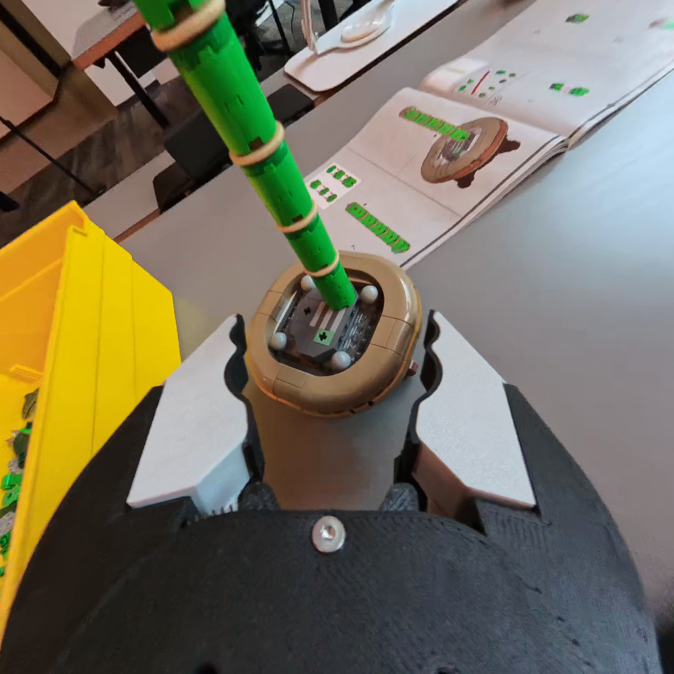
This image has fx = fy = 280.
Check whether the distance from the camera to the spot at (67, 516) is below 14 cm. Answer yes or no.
Yes
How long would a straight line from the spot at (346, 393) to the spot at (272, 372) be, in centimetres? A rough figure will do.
It's about 4 cm.
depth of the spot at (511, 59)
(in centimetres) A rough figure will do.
That's 28 cm.
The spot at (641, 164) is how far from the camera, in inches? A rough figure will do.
I'd say 7 in.
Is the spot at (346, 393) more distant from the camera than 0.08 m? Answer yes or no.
Yes
